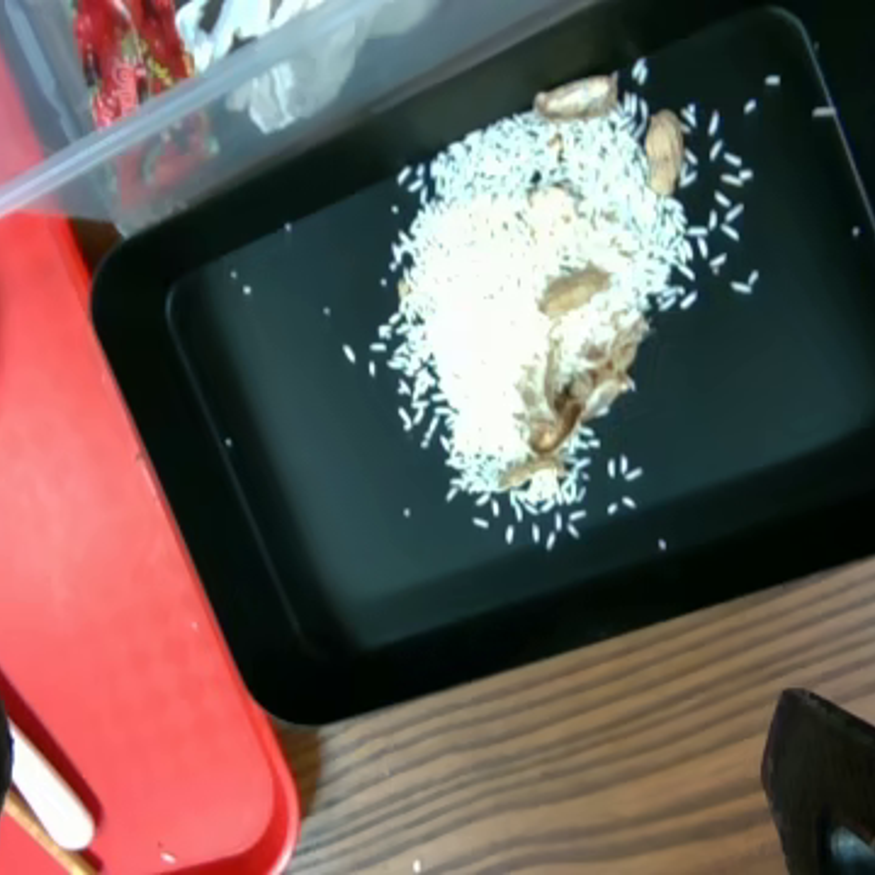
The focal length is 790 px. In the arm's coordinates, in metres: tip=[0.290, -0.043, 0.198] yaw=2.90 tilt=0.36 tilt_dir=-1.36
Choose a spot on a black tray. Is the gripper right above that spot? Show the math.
Black tray: pixel (834, 424)
Spot straight below the gripper: (478, 470)
Error right in the picture ≈ 0.122 m
Error up in the picture ≈ 0.019 m
Picture right, in the arm's axes = (cos(yaw), sin(yaw)) = (cos(2.90), sin(2.90)) = (-0.971, 0.239)
Picture up, in the arm's axes = (-sin(yaw), cos(yaw)) = (-0.239, -0.971)
Move = error right · picture right + error up · picture up = 0.122 · (-0.971, 0.239) + 0.019 · (-0.239, -0.971) = (-0.123, 0.011) m
New position = tip + move = (0.290, -0.043) + (-0.123, 0.011) = (0.167, -0.032) m
Distance to move = √((-0.123)² + 0.011²) = 0.123 m
Lined up (within 0.02 m)? 0.123 ≥ 0.02, so no
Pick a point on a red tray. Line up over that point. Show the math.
Red tray: pixel (30, 501)
Spot straight below the gripper: (478, 470)
Error right in the picture ≈ -0.190 m
Error up in the picture ≈ -0.020 m
Picture right, in the arm's axes = (cos(yaw), sin(yaw)) = (cos(2.90), sin(2.90)) = (-0.971, 0.239)
Picture up, in the arm's axes = (-sin(yaw), cos(yaw)) = (-0.239, -0.971)
Move = error right · picture right + error up · picture up = -0.190 · (-0.971, 0.239) + (-0.020) · (-0.239, -0.971) = (0.189, -0.026) m
New position = tip + move = (0.290, -0.043) + (0.189, -0.026) = (0.479, -0.069) m
Distance to move = √(0.189² + (-0.026)²) = 0.191 m
Lined up before the move (within 0.02 m)? 0.191 ≥ 0.02, so no
